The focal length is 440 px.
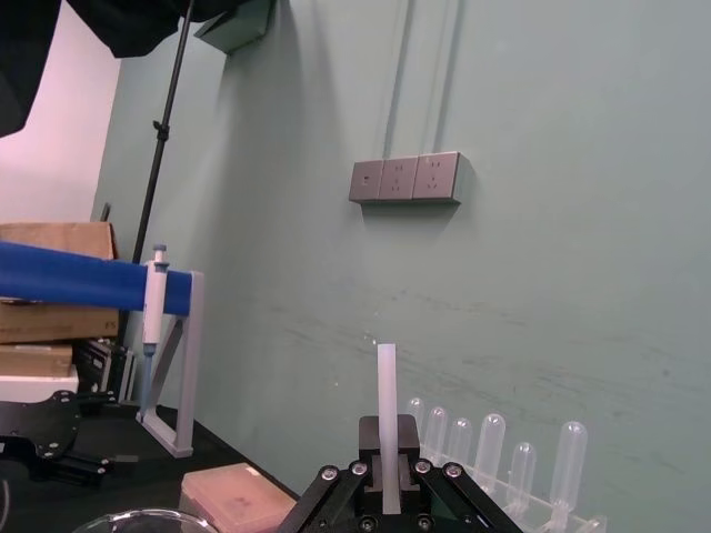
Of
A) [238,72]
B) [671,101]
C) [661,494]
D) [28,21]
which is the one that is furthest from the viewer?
[238,72]

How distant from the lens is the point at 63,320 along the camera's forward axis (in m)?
1.619

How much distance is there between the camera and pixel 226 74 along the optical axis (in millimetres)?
1483

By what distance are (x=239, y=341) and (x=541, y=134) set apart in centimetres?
90.8

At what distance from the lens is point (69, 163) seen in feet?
7.216

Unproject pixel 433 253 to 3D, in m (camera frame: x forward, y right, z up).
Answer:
(0.826, 0.139, 0.038)

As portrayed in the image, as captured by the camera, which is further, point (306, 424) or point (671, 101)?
point (306, 424)

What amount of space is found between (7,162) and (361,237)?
2.013 meters

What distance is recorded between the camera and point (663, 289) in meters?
0.577

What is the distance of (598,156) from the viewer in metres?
0.656

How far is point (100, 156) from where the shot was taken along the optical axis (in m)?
2.296

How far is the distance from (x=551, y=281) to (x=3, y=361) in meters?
1.694

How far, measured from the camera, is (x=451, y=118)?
84.2cm

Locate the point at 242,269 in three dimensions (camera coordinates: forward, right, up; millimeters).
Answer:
(1253, -335, 12)

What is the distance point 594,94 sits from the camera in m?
0.671

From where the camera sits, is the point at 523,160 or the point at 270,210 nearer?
the point at 523,160

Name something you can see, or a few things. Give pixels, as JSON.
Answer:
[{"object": "rod", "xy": [386, 401]}]

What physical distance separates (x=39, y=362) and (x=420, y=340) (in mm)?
1414
